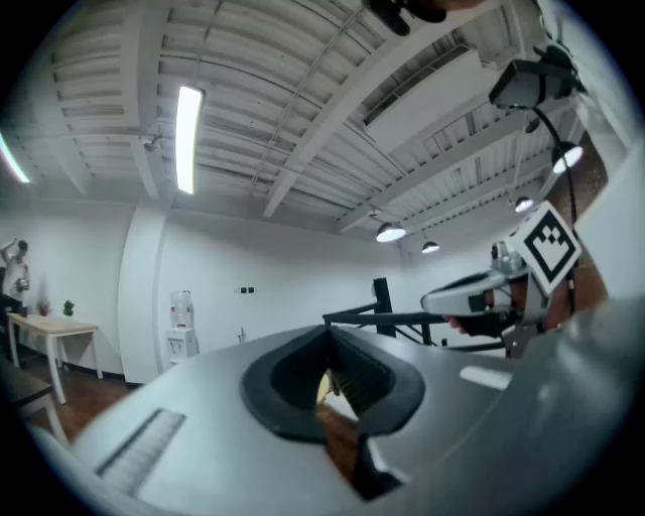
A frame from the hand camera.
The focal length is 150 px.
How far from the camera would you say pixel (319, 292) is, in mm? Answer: About 2868 mm.
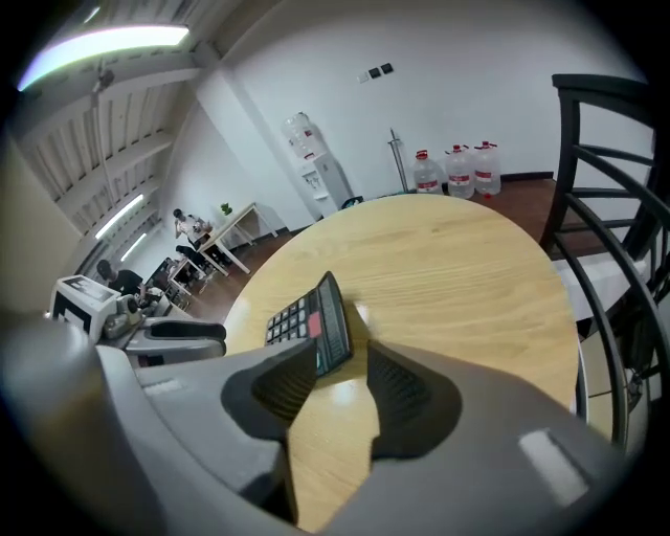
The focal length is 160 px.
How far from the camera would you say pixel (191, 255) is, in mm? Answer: About 3436 mm.
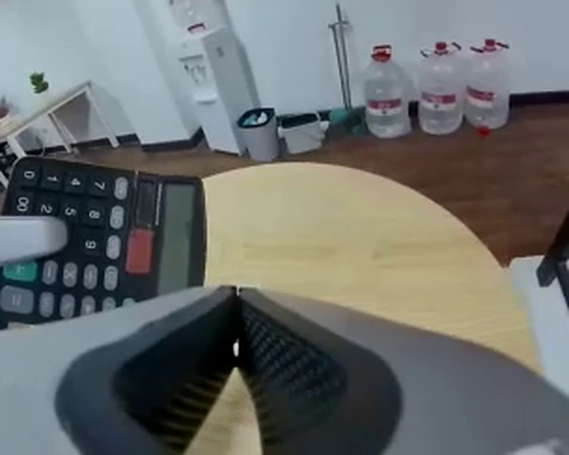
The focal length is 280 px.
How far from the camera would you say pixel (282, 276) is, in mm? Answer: About 341 mm.
